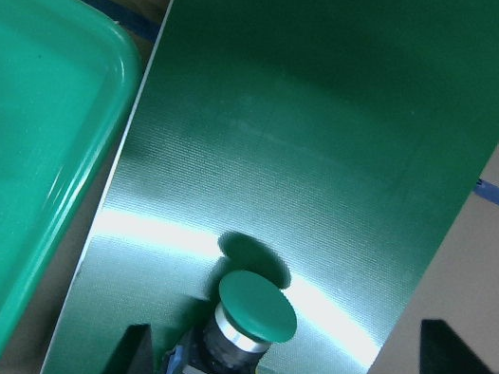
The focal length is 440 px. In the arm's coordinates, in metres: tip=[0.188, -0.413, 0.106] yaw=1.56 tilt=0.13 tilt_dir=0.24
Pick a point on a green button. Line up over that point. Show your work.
Green button: at (253, 301)
Where the gripper would land: (273, 278)
Gap right in the image ≈ -0.010 m
Gap up in the image ≈ -0.005 m
Image right, in the arm's axes = (cos(yaw), sin(yaw)) = (cos(1.56), sin(1.56)) = (0.011, 1.000)
Image up, in the arm's axes = (-sin(yaw), cos(yaw)) = (-1.000, 0.011)
Move = gap right × image right + gap up × image up = -0.010 × (0.011, 1.000) + (-0.005) × (-1.000, 0.011) = (0.005, -0.010) m
Target = tip + move = (0.188, -0.413) + (0.005, -0.010) = (0.193, -0.423) m
Length of the move = √(0.005² + (-0.010)²) = 0.011 m
Lined up before moving (within 0.02 m)? 0.011 < 0.02, so yes
